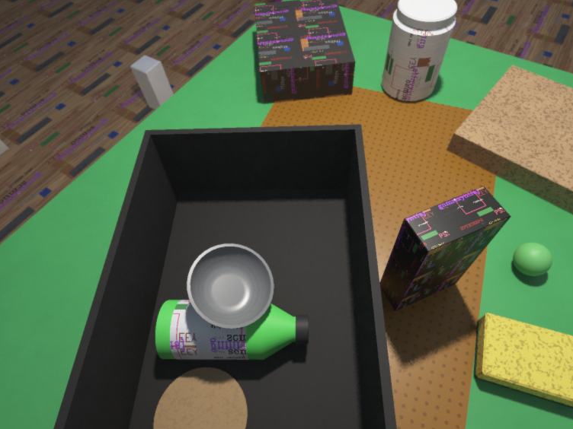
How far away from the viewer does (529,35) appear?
196.5 centimetres

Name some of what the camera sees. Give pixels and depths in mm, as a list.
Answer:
- ball [532,258]: 430 mm
- box [303,50]: 617 mm

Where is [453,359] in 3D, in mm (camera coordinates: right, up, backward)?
(183, -159, -411)

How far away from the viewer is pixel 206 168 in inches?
20.03

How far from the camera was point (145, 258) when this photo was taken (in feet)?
1.436

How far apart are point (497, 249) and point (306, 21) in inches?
19.06

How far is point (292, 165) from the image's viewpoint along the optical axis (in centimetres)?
49.9

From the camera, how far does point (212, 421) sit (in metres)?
0.388

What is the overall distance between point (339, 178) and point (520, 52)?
192.9 cm

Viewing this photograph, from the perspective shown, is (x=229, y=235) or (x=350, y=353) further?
(x=229, y=235)

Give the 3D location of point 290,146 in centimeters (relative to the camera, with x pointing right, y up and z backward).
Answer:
(0.5, 8.4, -46.9)

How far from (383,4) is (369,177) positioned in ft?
6.781

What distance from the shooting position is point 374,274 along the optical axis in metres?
0.343

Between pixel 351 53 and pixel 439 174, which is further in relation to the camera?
pixel 351 53

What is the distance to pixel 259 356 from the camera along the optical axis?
387 millimetres

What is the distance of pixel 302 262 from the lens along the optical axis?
482mm

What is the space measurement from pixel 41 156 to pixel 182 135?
62.69 inches
